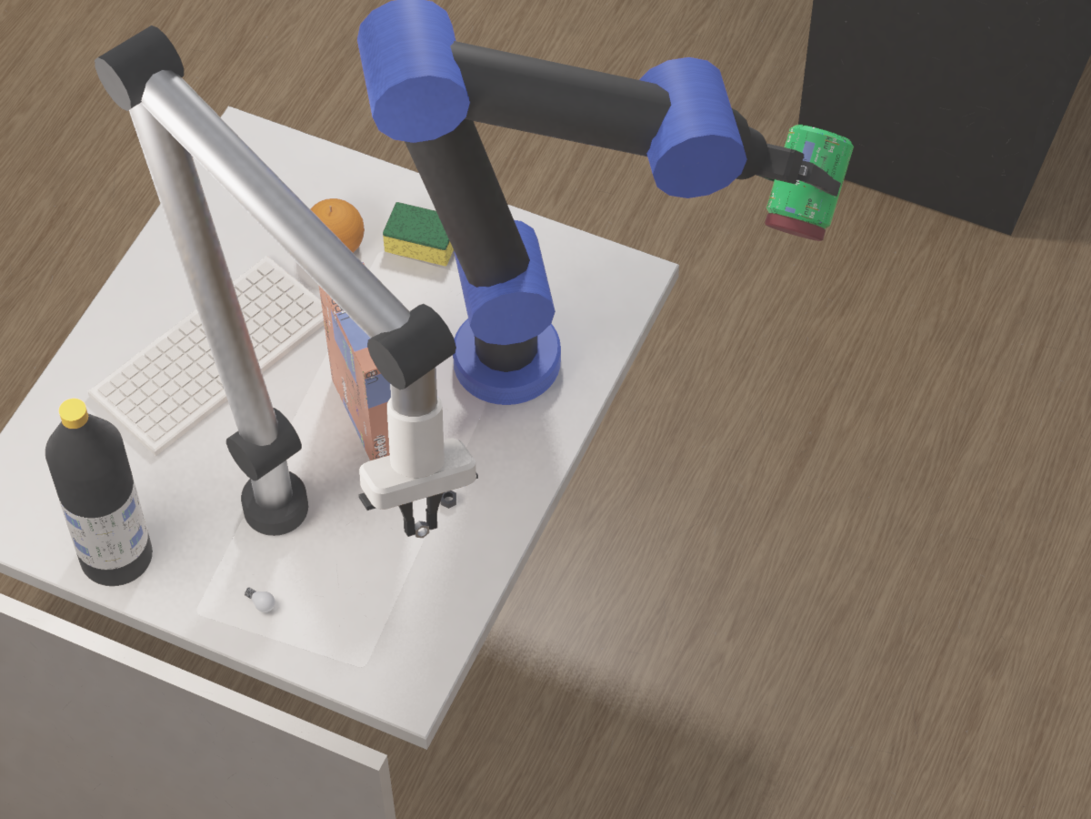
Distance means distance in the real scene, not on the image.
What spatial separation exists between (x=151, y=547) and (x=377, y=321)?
2.156 ft

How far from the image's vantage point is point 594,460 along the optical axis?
3743mm

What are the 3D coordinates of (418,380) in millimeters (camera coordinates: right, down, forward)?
(-126, -28, 2398)

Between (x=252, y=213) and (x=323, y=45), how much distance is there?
189.6 centimetres

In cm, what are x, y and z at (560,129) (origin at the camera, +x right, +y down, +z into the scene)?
(1.6, -30.1, 259.5)

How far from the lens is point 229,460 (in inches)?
117.45

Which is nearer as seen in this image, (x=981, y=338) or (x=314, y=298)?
(x=314, y=298)

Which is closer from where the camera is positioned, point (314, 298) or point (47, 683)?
point (47, 683)

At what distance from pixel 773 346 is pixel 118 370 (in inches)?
48.03

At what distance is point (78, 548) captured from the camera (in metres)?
2.83

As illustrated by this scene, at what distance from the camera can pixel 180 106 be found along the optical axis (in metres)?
2.38

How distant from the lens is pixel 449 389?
3.04 metres

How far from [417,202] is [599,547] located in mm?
703

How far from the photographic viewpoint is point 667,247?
397.7cm

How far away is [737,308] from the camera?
390.4 centimetres

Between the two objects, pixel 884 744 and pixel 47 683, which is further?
pixel 884 744

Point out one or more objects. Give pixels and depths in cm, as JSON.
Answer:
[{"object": "jar", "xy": [804, 198], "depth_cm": 284.3}, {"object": "bottle", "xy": [98, 496], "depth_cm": 272.1}]

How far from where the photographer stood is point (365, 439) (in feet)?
9.71
